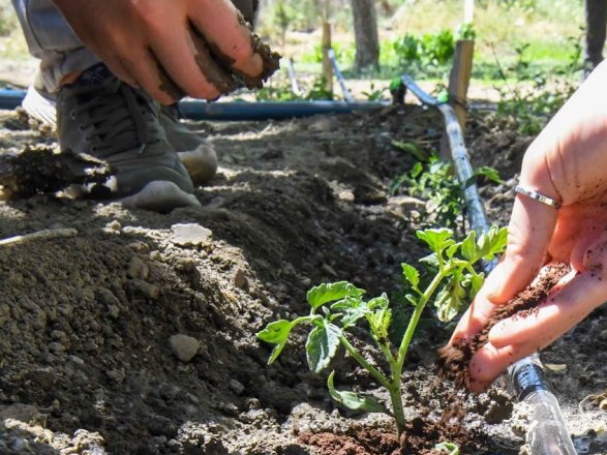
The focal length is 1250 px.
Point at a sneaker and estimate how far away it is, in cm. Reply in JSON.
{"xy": [123, 140], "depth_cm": 144.9}
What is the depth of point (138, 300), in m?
1.18
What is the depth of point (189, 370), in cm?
116.9
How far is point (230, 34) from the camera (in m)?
0.98
